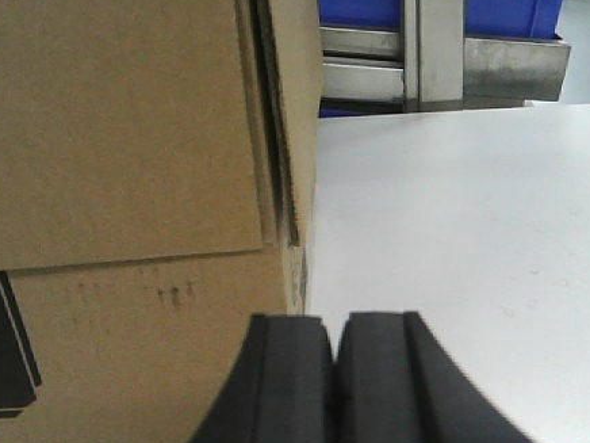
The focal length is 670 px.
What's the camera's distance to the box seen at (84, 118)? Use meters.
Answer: The camera is 0.236 meters from the box seen at (84, 118).
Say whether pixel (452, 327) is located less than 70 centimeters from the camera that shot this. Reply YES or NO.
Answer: YES
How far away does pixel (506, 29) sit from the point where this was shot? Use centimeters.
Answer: Around 76.6 centimeters.
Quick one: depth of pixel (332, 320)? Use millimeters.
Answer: 420 millimeters or so.
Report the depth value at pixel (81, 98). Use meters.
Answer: Around 0.232 meters.
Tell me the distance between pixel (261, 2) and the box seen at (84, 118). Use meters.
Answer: Approximately 0.073 meters.
